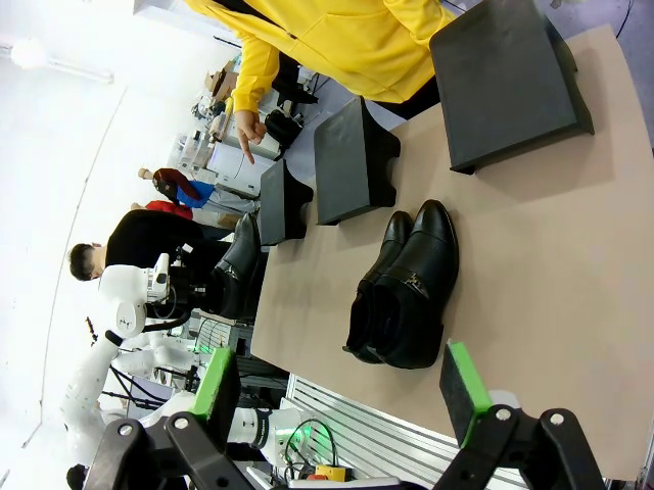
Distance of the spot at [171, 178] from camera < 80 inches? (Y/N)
N

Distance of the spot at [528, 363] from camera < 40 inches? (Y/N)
Y

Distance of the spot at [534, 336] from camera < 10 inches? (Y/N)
N

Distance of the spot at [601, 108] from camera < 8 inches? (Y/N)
N

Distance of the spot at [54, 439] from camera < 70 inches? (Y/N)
N

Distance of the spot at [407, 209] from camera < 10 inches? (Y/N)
N

